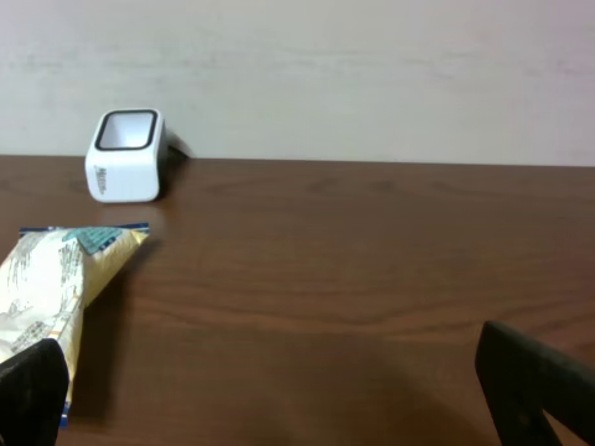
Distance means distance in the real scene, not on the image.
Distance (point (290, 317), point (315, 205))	18.9 cm
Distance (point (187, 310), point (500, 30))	48.8 cm
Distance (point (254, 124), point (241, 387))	39.3 cm
